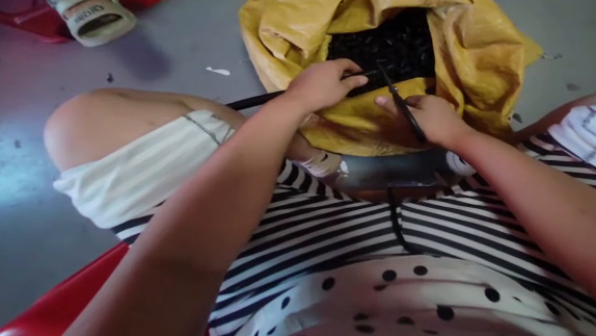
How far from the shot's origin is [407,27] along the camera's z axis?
546 mm

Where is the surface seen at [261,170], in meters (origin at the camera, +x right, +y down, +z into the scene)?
(-0.033, 0.001, 0.342)

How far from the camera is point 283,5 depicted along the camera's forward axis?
545 millimetres

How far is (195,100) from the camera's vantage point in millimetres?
453

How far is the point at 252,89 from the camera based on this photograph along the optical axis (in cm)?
87.5

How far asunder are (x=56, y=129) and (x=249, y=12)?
441 millimetres

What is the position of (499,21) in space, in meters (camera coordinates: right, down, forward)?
(0.287, -0.266, 0.380)

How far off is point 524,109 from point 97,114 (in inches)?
33.40

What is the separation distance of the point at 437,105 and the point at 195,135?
28.7cm

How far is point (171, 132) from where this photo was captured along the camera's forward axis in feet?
1.20

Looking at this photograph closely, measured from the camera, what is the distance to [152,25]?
2.956 feet

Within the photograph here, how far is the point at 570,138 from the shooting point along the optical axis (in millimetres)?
316

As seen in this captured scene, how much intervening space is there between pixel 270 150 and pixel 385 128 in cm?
26.2

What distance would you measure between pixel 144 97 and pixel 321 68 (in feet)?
0.69

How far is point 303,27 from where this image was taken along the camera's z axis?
1.758ft

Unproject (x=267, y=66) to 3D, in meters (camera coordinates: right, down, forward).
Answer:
(-0.059, -0.240, 0.583)

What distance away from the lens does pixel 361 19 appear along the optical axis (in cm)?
53.7
